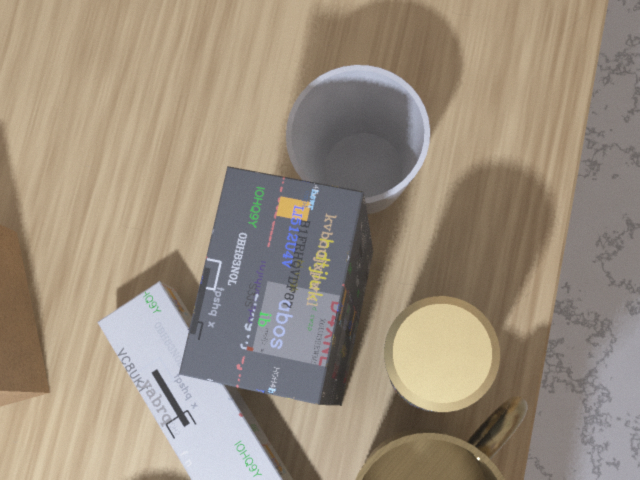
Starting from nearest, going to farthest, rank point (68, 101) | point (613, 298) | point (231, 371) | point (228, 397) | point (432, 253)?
point (231, 371), point (228, 397), point (432, 253), point (68, 101), point (613, 298)

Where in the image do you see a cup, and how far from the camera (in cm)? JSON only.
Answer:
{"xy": [359, 133], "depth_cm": 57.4}

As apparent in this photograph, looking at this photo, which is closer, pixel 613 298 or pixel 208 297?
pixel 208 297

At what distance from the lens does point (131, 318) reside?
53.1cm

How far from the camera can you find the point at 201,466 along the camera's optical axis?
0.51 metres

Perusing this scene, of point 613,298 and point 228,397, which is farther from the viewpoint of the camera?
point 613,298

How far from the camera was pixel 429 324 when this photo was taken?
42.0 centimetres

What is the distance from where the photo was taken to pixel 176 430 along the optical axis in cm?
51.7

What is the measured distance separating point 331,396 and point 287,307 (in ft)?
0.24

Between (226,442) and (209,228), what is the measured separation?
137 mm

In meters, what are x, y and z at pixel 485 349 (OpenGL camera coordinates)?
(0.075, -0.050, -0.416)

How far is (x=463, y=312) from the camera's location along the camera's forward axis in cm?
42.0

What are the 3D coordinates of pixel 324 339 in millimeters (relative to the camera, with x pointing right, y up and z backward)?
(2, -43, -397)

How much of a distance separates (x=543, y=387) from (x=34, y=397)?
2.433 feet

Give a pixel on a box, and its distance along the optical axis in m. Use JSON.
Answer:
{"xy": [281, 288], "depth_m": 0.402}

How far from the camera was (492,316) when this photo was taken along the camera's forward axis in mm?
551

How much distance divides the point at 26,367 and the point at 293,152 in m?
0.20

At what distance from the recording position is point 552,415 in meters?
1.14

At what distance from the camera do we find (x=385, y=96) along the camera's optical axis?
520mm
